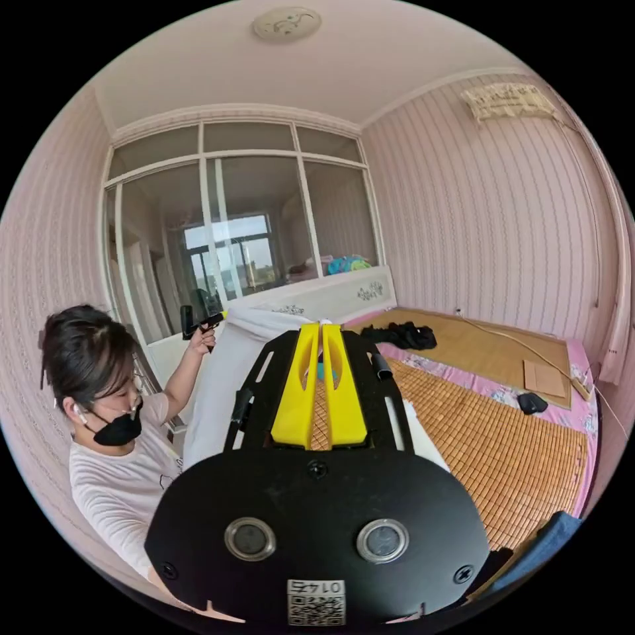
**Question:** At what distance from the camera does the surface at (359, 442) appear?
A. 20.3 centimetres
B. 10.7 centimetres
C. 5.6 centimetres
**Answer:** C. 5.6 centimetres

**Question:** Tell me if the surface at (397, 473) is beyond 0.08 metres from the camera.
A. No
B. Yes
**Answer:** A. No

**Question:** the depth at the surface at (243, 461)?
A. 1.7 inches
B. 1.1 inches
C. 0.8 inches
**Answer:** A. 1.7 inches

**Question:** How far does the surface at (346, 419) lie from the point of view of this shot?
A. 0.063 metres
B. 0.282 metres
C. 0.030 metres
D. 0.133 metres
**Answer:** A. 0.063 metres

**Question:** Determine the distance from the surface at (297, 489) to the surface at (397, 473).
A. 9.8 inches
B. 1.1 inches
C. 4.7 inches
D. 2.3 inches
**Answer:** B. 1.1 inches

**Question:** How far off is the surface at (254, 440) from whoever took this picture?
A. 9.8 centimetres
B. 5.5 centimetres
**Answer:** B. 5.5 centimetres

